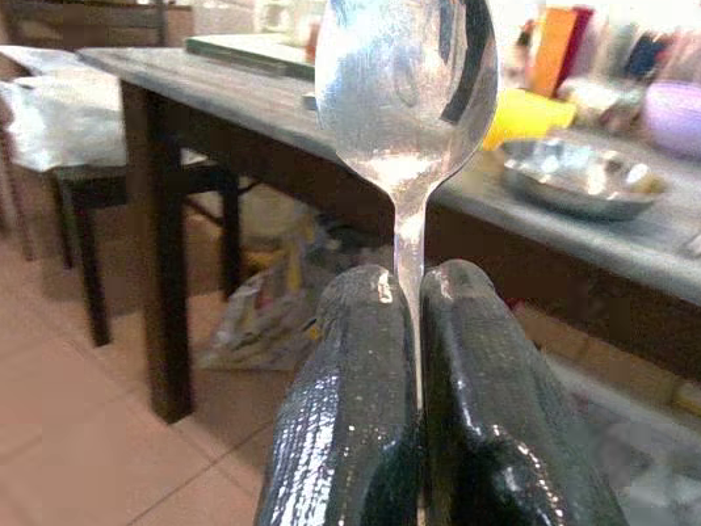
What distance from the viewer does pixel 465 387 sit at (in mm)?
61

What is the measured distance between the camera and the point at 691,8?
760 mm

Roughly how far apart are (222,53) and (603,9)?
66.9 centimetres

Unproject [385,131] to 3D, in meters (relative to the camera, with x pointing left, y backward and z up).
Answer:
(-0.008, -0.118, 0.029)

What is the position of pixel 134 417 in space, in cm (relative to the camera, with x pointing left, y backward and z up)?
(43.1, -107.8, -31.0)

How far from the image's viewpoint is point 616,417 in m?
0.862

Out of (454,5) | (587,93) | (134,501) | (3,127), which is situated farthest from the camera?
(3,127)

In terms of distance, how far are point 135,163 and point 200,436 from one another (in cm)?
54.2

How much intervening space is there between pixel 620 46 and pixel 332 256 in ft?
2.272

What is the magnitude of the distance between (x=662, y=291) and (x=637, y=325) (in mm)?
48

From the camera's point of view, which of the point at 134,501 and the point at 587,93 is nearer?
the point at 587,93

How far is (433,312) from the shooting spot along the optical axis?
7.8 cm

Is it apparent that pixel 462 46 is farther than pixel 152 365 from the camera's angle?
No

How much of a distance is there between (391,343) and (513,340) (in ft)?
0.053

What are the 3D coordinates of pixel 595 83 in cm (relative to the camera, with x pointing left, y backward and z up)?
(-36.1, -76.1, 26.5)

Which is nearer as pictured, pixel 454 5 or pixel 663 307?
pixel 454 5

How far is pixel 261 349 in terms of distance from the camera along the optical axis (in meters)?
1.200

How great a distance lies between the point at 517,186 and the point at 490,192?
3.0 centimetres

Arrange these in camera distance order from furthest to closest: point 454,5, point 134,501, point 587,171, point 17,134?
point 17,134 > point 134,501 > point 587,171 > point 454,5

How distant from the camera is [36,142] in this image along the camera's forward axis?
107.4 centimetres

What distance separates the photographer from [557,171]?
513 millimetres

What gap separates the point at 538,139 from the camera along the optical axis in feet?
1.685

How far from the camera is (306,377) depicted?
67 millimetres
